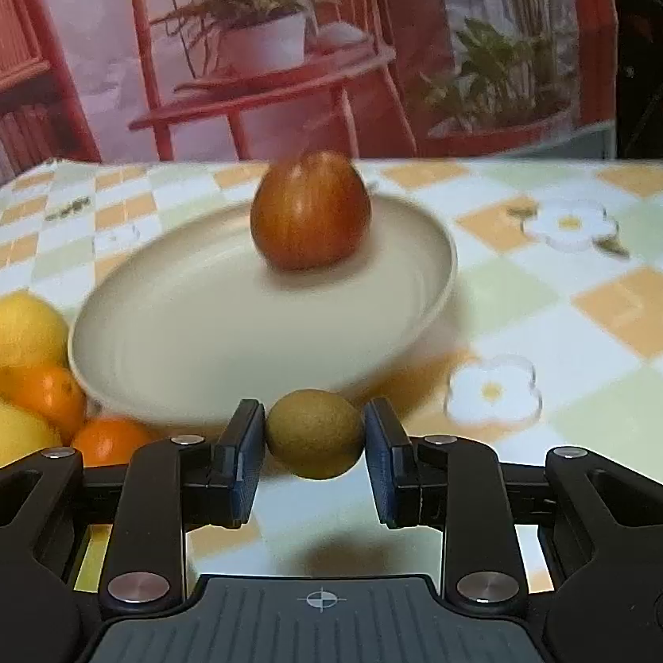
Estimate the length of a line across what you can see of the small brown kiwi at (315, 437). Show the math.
Actual span ≈ 2.1 cm
Opposite edges: (315, 389), (315, 479)
Apparent span = 479 - 389 = 90 px
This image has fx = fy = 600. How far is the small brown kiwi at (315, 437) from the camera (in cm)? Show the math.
Depth = focal length × actual span / apparent span = 600 × 2.1 / 90 = 14.0 cm
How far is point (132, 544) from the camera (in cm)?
6.5
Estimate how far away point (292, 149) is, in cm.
100.6
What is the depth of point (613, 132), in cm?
117.5
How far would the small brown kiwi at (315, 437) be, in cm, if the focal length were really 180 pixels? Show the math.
Depth = focal length × actual span / apparent span = 180 × 2.1 / 90 = 4.2 cm
